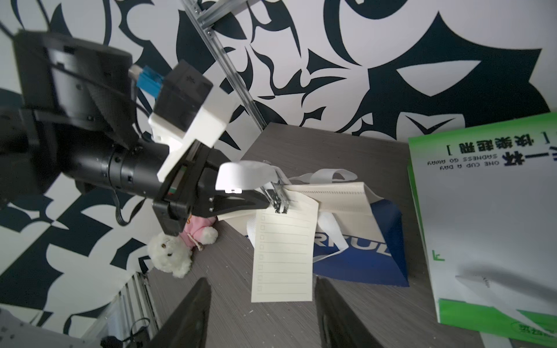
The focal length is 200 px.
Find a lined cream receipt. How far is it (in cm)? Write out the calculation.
Pixel: (285, 232)
Edge pixels: (280, 301), (288, 190)
Size in the image = sqrt((288 - 280)^2 + (301 - 190)^2) = 111 px
Real size ≈ 11.7 cm
Distance = focal length * real size / size in the image = 200 * 11.7 / 111 = 21.1 cm
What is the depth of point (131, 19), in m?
0.521
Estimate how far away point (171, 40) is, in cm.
58.7
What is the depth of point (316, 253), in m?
0.246
